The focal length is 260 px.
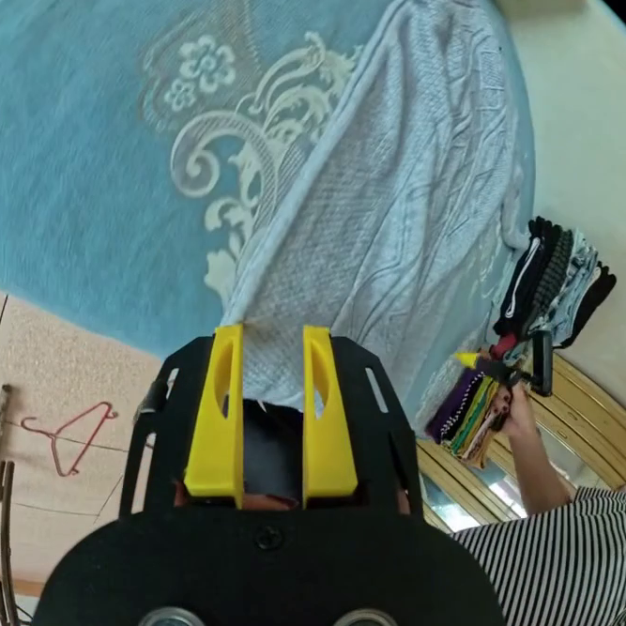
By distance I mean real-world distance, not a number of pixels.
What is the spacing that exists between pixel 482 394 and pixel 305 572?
144.8 centimetres

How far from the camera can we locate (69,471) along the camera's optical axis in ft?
2.05

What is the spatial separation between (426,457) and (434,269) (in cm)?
213.1

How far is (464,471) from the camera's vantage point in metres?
1.81

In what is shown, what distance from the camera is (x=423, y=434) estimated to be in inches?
48.19

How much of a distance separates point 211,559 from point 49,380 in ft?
2.92

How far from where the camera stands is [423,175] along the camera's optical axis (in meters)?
0.32

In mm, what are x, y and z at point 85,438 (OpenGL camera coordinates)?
(-799, -440, -637)

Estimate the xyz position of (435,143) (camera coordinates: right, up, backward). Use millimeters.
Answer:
(180, 241, -318)

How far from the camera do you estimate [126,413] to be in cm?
71.8

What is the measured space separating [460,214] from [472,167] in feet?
0.33

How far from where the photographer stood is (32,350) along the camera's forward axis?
1.460 ft

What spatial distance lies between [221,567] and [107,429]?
102.2cm

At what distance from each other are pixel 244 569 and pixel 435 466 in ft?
8.24

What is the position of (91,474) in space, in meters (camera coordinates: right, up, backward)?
(-0.900, -0.662, -0.698)

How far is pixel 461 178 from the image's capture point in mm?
411

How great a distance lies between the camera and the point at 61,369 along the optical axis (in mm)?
521

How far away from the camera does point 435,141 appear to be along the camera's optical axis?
0.32 meters
